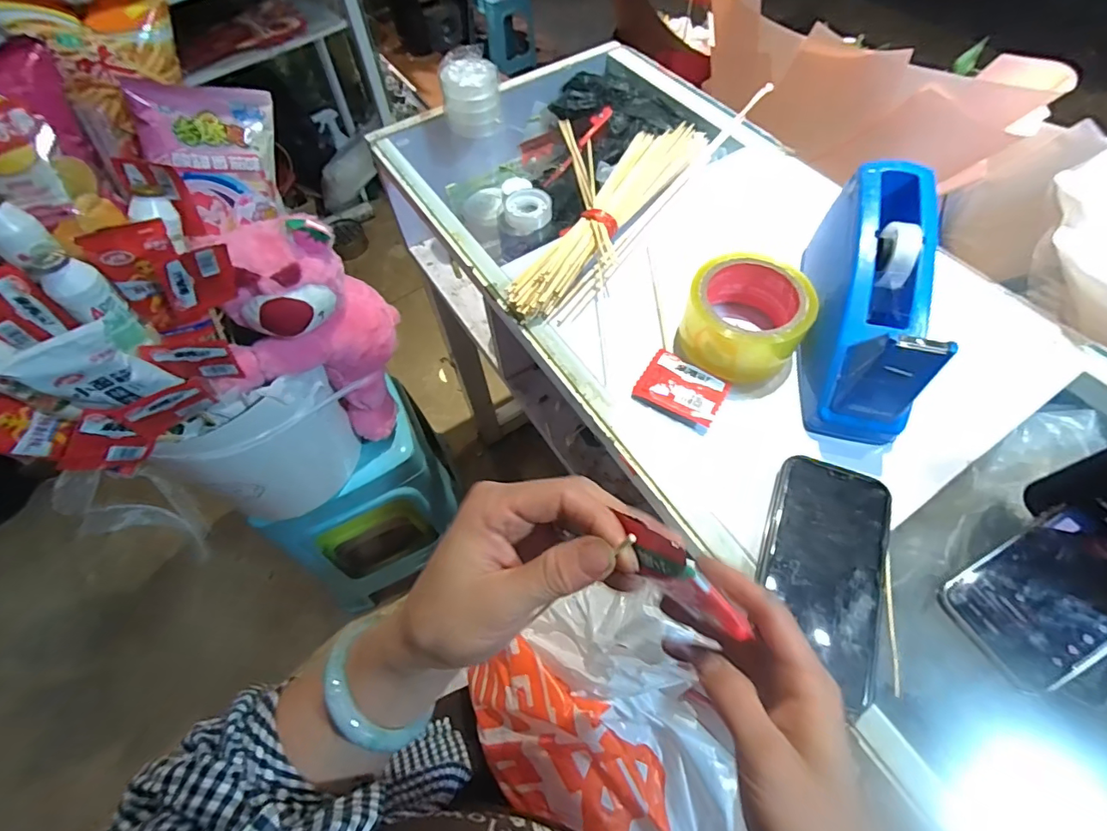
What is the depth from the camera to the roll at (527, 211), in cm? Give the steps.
Edge pixels: (502, 211), (552, 211)
Actual size across the line of sight ≈ 5.4 cm
Size in the image = 552 − 502 = 50 px
Focal length ≈ 500 px
Depth = focal length × actual size / size in the image = 500 × 5.4 / 50 = 54.0 cm
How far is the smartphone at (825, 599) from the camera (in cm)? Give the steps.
Edge pixels: (841, 467), (850, 719)
Actual size across the line of sight ≈ 17.5 cm
Size in the image = √((850 − 841)² + (719 − 467)²) = 252 px
Depth = focal length × actual size / size in the image = 500 × 17.5 / 252 = 34.7 cm
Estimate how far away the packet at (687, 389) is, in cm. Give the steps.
Edge pixels: (643, 371), (717, 412)
Actual size across the line of sight ≈ 7.2 cm
Size in the image = √((717 − 643)² + (412 − 371)²) = 85 px
Depth = focal length × actual size / size in the image = 500 × 7.2 / 85 = 42.4 cm
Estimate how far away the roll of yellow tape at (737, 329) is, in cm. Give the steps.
Edge pixels: (784, 263), (721, 380)
Actual size across the line of sight ≈ 11.4 cm
Size in the image = √((784 − 721)² + (380 − 263)²) = 133 px
Depth = focal length × actual size / size in the image = 500 × 11.4 / 133 = 42.9 cm
